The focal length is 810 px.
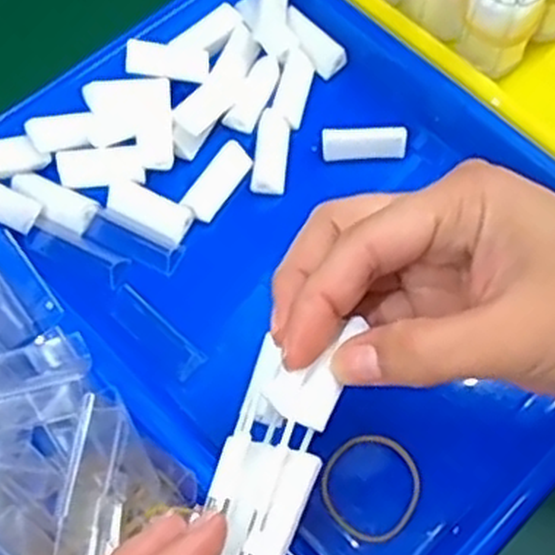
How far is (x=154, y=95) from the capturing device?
458 millimetres

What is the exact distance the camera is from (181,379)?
40.4 cm

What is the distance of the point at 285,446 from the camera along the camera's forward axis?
0.301m

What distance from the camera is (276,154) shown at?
0.459 meters

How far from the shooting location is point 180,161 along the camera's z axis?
0.461 meters

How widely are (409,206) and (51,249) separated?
0.220m

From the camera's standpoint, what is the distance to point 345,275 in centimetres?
29.0

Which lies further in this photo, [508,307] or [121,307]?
[121,307]

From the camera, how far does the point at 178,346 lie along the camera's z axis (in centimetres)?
41.0

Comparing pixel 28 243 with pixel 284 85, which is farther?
pixel 284 85

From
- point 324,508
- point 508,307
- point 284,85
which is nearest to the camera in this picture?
point 508,307

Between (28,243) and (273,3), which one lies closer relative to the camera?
(28,243)

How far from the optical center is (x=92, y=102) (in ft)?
1.496

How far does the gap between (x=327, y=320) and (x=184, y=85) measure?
0.747 feet

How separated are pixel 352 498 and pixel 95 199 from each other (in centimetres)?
20.9

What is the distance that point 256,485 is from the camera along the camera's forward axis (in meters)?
0.296

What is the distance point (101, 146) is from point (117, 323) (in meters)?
0.101

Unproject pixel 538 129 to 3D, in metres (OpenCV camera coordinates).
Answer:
(0.141, -0.080, 0.439)

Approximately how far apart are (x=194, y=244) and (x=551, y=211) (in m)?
0.204

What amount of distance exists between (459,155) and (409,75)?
0.054 m

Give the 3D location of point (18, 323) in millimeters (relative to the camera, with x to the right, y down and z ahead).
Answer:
(-124, 22, 395)

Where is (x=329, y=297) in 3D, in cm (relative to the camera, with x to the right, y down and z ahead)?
(1.8, 0.7, 28.9)

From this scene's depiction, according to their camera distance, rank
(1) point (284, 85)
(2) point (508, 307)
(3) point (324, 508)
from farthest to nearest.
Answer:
1. (1) point (284, 85)
2. (3) point (324, 508)
3. (2) point (508, 307)
